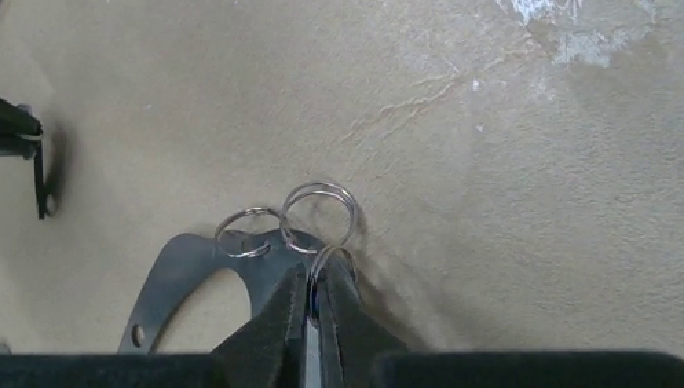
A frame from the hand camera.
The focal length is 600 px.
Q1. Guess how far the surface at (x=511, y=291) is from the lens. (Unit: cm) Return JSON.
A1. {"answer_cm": 15.8}

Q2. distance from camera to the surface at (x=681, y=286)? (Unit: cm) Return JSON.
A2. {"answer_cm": 13.7}

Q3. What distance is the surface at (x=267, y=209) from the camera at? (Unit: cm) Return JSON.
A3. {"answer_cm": 20.2}

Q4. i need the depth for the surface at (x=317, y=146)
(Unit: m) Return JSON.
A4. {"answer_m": 0.191}

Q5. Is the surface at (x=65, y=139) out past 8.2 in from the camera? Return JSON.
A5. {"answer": true}

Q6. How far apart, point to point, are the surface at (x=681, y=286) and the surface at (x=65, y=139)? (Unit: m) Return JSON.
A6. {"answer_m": 0.246}

